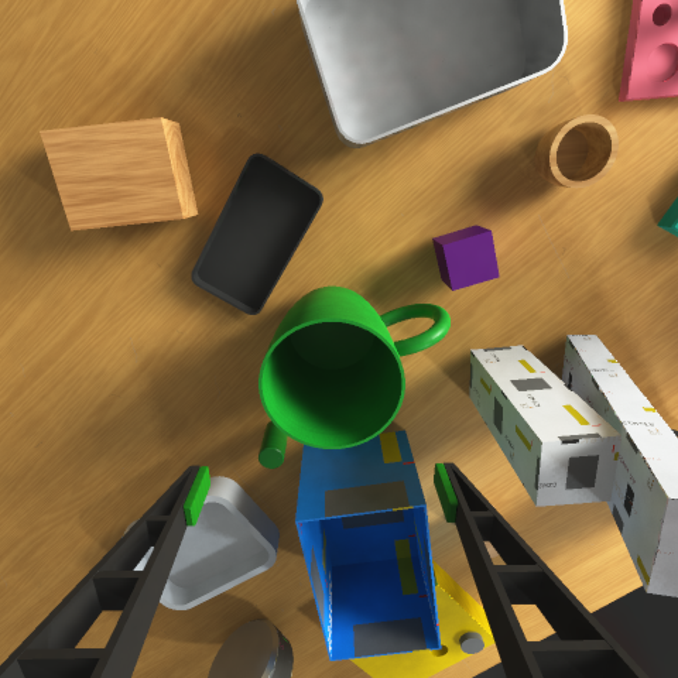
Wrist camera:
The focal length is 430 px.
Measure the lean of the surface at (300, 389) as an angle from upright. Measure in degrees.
4
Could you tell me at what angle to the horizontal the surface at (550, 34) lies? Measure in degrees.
90
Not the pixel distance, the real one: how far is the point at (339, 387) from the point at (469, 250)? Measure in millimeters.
135
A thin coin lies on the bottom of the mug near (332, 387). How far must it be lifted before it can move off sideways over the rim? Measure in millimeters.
96
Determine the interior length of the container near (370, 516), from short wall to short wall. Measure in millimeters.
145
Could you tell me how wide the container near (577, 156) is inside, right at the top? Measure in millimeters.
34
